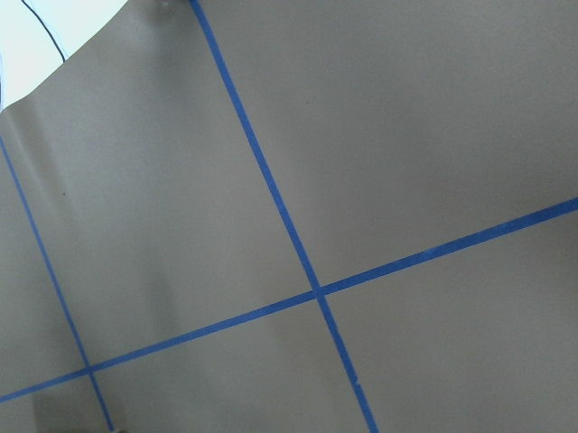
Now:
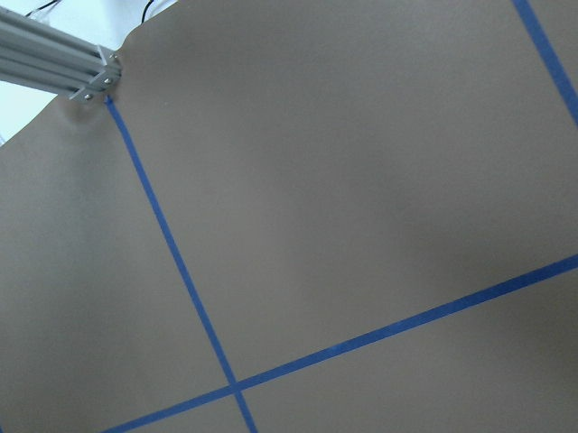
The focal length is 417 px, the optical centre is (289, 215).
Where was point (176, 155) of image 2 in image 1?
[263, 51]
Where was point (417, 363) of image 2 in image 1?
[521, 267]
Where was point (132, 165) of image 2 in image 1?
[214, 64]
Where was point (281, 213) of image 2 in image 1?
[378, 110]
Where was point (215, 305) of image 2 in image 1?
[300, 209]
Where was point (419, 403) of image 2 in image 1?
[519, 308]
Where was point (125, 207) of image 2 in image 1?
[207, 110]
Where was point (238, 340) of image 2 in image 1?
[323, 244]
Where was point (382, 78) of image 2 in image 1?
out of view
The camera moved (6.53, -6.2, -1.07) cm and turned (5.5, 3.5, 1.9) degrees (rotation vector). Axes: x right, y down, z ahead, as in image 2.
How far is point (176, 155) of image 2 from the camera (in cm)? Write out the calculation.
Same point in image 1: (263, 51)
Lens distortion: small
With the camera's turn undone = (263, 51) rotated by (-5.5, -3.5, -1.9) degrees = (234, 96)
Shift in y = 96 - 155 = -59 px
Pixels from centre = 96 - 215 = -119 px
Depth = (focal length × move down - pixels from centre × move ahead) / shift = (417 × (-6.2) - (-119) × (-1.07)) / (-59) = (-2585.4 - 127.33) / (-59) = -2712.73 / (-59) = 46.0 cm
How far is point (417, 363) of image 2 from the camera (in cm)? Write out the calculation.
Same point in image 1: (521, 267)
Lens distortion: small
With the camera's turn undone = (521, 267) rotated by (-5.5, -3.5, -1.9) degrees = (494, 299)
Shift in x = 494 - 417 = 77 px
Pixels from centre = 494 - 289 = 205 px
Depth = (focal length × move right - pixels from centre × move ahead) / shift = (417 × 6.53 - 205 × (-1.07)) / 77 = (2723.01 - (-219.35)) / 77 = 2942.36 / 77 = 38.2 cm
